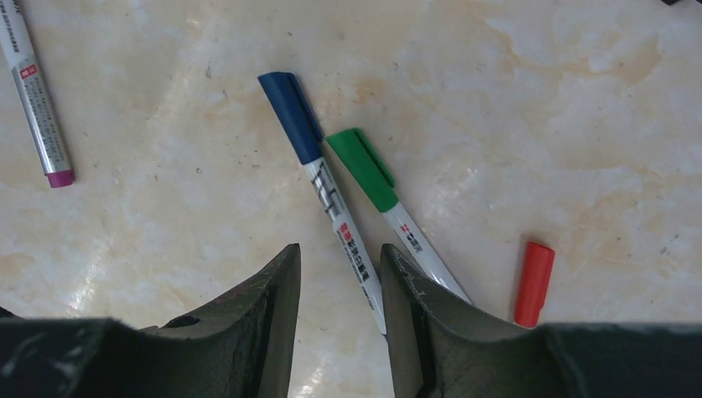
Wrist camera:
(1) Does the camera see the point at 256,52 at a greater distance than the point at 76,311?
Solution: No.
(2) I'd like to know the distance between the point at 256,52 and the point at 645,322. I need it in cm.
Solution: 22.9 cm.
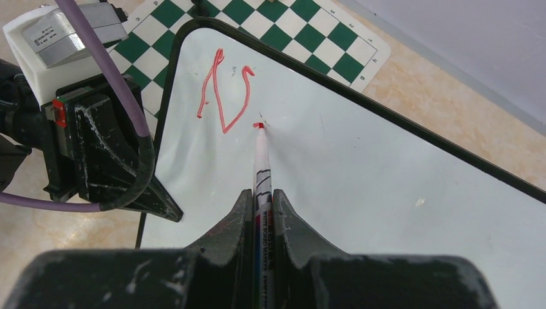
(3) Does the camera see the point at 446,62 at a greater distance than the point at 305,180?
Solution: Yes.
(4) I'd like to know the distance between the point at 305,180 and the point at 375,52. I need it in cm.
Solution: 31.8 cm.
